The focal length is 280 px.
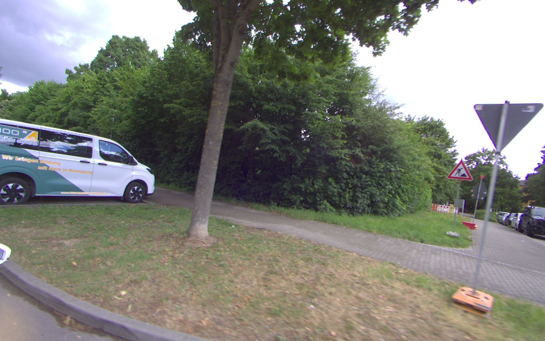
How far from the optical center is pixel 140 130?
52.6 feet

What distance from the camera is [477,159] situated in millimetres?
45748

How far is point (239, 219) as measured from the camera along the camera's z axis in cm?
873

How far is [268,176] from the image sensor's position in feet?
43.9

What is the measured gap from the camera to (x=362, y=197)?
1203 centimetres

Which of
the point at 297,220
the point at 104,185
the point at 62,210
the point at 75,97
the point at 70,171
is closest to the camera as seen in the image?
the point at 62,210

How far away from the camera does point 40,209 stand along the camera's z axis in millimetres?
6531

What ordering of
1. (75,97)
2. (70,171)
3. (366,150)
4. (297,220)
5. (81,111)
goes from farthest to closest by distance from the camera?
(75,97) > (81,111) > (366,150) > (297,220) > (70,171)

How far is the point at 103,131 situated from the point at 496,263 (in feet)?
73.4

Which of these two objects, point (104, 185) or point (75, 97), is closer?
point (104, 185)

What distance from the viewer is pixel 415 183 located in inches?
533

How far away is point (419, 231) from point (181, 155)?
40.0 feet

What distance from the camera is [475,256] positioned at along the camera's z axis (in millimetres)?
7544

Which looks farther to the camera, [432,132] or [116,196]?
[432,132]

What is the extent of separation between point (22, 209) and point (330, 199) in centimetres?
1016

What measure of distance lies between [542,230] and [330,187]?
595 inches

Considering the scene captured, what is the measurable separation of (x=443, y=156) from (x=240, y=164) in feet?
77.6

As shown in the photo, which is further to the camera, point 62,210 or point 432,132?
point 432,132

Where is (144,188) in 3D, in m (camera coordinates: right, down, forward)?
(-4.37, 0.33, 9.46)

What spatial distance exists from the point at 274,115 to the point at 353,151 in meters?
3.60

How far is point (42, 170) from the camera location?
689cm

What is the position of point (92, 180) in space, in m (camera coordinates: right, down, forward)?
(-5.15, 0.07, 7.95)

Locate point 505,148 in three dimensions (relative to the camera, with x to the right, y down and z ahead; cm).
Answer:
(341, -42, 413)
